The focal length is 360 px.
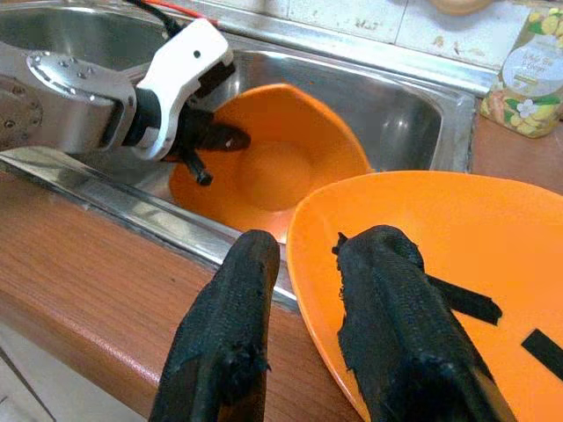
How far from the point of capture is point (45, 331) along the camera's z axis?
6.43 inches

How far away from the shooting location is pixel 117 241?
0.205m

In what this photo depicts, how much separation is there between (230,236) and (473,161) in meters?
0.262

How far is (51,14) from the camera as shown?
62.5 centimetres

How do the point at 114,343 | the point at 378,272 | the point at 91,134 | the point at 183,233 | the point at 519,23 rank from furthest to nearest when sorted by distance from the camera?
the point at 519,23, the point at 91,134, the point at 183,233, the point at 114,343, the point at 378,272

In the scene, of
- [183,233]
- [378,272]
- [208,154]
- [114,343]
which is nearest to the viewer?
[378,272]

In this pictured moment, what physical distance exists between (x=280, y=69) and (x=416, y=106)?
0.700 feet

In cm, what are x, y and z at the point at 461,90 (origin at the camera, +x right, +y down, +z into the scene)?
(24.7, -15.9, 48.1)

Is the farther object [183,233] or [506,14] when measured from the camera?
[506,14]

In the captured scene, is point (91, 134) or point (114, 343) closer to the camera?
point (114, 343)

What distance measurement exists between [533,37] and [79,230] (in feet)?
1.509

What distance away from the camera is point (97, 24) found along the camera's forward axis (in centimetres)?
63.7

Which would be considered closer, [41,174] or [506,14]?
[41,174]

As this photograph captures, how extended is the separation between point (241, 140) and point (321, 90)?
0.750 feet

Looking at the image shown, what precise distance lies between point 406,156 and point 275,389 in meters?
0.388

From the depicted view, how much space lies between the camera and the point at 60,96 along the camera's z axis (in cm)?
22.2

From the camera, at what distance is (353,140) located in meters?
0.338

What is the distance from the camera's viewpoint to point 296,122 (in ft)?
1.156

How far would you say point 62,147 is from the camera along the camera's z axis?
0.797 ft

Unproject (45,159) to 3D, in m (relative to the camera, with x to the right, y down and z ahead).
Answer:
(-0.165, -0.033, 0.247)

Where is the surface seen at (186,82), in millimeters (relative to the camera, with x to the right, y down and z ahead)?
(-71, -93, 265)

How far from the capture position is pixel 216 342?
0.199ft
